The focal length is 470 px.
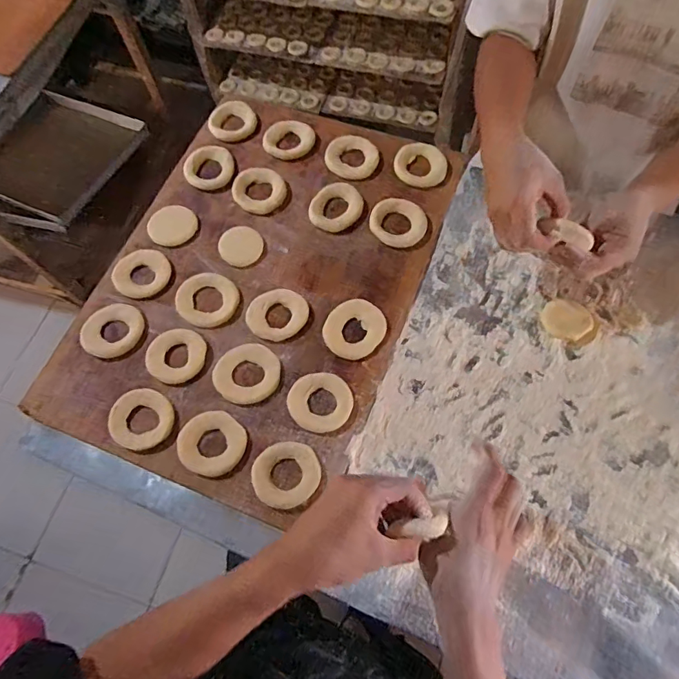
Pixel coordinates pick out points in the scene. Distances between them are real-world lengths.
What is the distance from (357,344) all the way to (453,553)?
0.29m

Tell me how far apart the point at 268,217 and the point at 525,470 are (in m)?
0.51

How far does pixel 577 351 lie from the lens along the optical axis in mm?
609

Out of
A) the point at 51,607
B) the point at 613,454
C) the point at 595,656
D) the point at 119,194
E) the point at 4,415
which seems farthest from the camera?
the point at 119,194

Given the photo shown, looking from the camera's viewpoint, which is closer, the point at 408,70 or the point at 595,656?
the point at 595,656

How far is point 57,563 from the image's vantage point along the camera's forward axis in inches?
57.26

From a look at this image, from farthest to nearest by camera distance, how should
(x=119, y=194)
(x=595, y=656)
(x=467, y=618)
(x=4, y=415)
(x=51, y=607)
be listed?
(x=119, y=194)
(x=4, y=415)
(x=51, y=607)
(x=595, y=656)
(x=467, y=618)

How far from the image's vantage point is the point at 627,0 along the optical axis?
0.56m

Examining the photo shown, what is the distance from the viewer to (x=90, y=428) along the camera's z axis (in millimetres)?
602

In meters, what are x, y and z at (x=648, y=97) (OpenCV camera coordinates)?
(0.419, -0.328, 0.636)

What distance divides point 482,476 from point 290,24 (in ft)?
5.86

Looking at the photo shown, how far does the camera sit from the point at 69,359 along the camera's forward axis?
64.3cm

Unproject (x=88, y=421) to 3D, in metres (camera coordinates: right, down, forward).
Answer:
(-0.324, 0.105, 0.605)

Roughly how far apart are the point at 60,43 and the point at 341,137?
3.382 ft

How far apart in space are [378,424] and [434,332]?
148 millimetres

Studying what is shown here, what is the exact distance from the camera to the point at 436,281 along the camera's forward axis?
665 mm

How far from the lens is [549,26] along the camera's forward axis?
2.012 feet

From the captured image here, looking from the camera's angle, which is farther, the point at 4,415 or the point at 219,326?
the point at 4,415

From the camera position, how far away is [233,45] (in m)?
1.70

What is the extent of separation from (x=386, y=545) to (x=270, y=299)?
0.38m

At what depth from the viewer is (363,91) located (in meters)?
1.76

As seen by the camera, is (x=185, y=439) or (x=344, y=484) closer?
(x=344, y=484)

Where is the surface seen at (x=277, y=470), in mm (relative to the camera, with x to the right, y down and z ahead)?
(-75, 157, 563)
